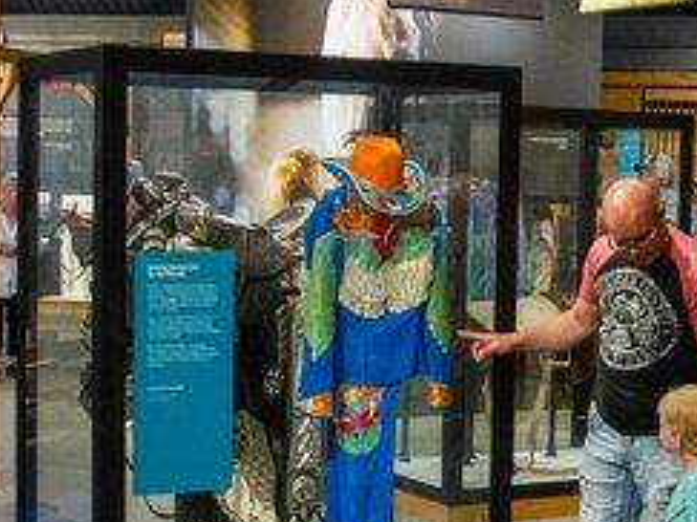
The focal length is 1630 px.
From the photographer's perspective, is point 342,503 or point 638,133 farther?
point 638,133

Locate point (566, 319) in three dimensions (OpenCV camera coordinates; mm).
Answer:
(679, 183, 5041)

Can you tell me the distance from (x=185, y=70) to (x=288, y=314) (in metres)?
0.86

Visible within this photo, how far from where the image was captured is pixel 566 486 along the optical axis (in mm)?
7587

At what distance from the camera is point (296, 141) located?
5.67 metres

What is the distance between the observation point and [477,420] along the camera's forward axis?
21.0ft

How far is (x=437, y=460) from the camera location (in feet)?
21.9

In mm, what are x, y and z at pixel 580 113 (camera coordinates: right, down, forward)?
(1149, -730, 8008)

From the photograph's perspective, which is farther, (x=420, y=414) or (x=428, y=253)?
(x=420, y=414)

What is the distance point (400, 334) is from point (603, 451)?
0.71m

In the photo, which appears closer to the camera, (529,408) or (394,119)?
(394,119)

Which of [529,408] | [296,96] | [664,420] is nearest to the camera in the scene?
[664,420]

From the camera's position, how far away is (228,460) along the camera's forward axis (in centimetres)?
473

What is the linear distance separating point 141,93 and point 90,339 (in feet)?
2.35

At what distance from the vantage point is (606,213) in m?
4.74

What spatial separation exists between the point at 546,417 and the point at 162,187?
3928 mm

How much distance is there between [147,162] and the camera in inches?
192

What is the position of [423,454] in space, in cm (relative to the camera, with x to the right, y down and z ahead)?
(31, 80, 669)

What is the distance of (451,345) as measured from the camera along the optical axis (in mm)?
5068

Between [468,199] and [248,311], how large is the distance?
3.60 feet

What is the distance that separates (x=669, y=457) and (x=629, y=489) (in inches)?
8.6

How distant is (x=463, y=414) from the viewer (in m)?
6.37

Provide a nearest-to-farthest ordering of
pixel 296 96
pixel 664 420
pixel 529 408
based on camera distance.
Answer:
1. pixel 664 420
2. pixel 296 96
3. pixel 529 408
